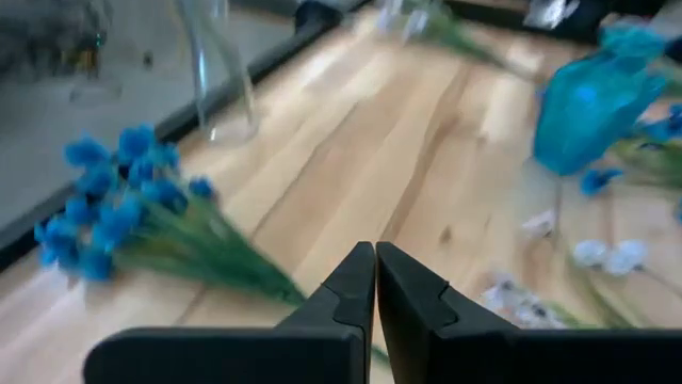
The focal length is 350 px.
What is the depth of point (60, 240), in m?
0.242
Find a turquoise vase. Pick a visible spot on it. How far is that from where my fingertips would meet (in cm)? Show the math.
Where the fingertips would meet: at (376, 255), depth ≈ 11.0 cm
Turquoise vase: at (604, 89), depth ≈ 28.0 cm
Ahead = object depth − fingertip depth = 28.0 − 11.0 = 17.0 cm
Right of the fingertips ≈ 20.4 cm
Down from the fingertips ≈ -10.6 cm
Straight-line distance = √(ahead² + right² + down²) = √(17.0² + 20.4² + (-10.6)²) = 28.6 cm
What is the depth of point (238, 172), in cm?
32.9
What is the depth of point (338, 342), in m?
0.035
